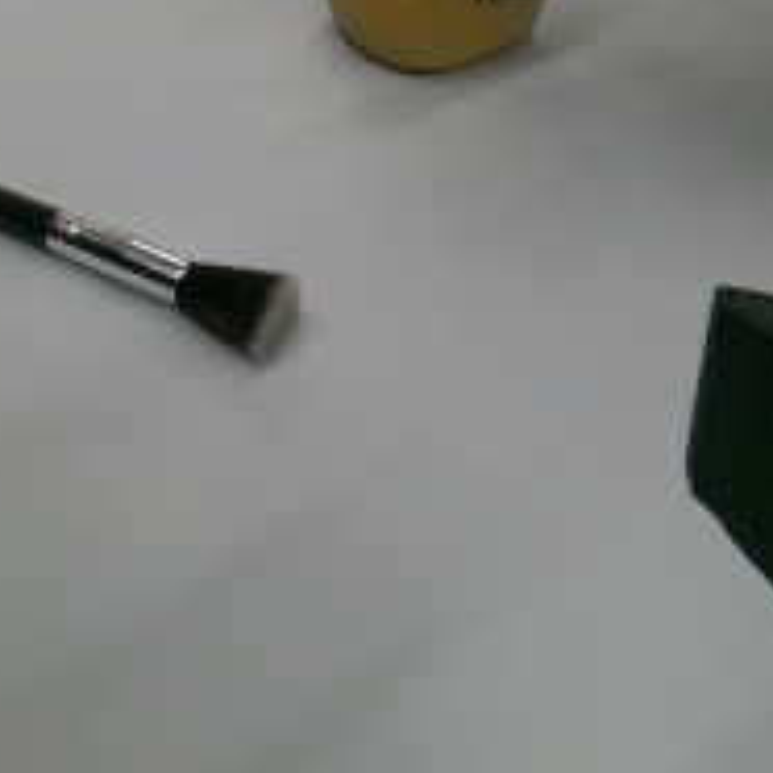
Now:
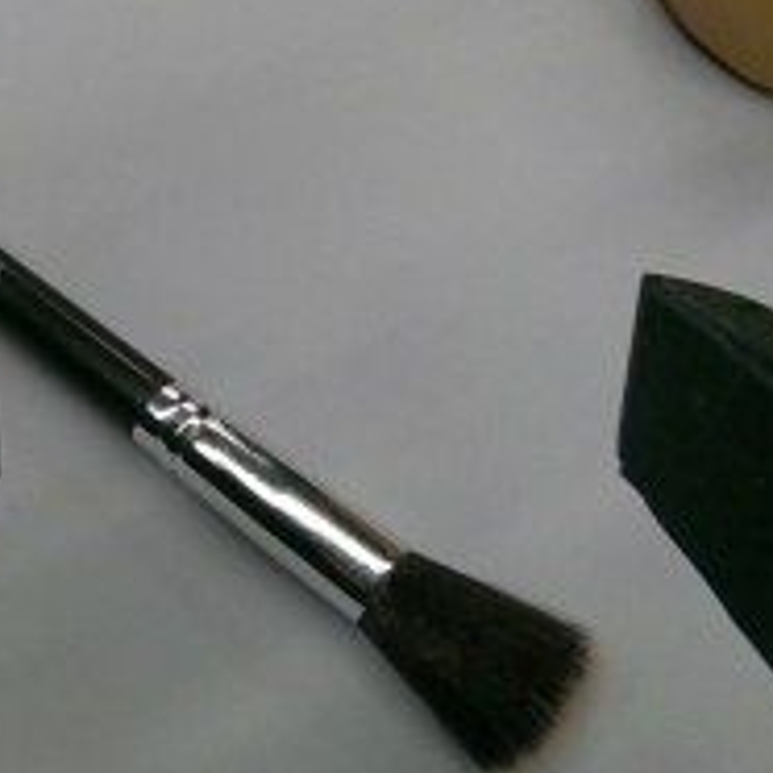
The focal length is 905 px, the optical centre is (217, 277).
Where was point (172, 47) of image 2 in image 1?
[54, 82]
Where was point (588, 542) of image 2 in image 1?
[301, 267]
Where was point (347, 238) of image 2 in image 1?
[164, 158]
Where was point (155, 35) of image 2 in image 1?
[43, 78]
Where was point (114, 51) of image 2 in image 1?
[19, 88]
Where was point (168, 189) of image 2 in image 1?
[57, 146]
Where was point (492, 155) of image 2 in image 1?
[247, 114]
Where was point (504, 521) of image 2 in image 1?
[256, 264]
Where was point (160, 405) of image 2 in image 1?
[59, 221]
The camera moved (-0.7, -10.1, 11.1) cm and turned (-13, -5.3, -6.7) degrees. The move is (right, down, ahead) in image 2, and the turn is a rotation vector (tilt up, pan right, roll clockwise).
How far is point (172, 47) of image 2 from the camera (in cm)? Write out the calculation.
Match in image 1: (54, 82)
Lens distortion: small
Corrected for the turn = (54, 82) rotated by (13, 5.3, 6.7) degrees = (168, -159)
Shift in y = -159 - 47 = -206 px
Pixels from centre = -159 - 277 = -436 px
Depth = (focal length * move down - pixels from centre * move ahead) / shift = (905 * (-10.1) - (-436) * 11.1) / (-206) = (-9140.5 - (-4839.6)) / (-206) = -4300.9 / (-206) = 20.9 cm
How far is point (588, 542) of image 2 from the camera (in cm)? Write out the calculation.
Match in image 1: (301, 267)
Lens distortion: small
Corrected for the turn = (301, 267) rotated by (13, 5.3, 6.7) degrees = (403, 72)
Shift in y = 72 - 542 = -470 px
Pixels from centre = 72 - 277 = -205 px
Depth = (focal length * move down - pixels from centre * move ahead) / shift = (905 * (-10.1) - (-205) * 11.1) / (-470) = (-9140.5 - (-2275.5)) / (-470) = -6865 / (-470) = 14.6 cm
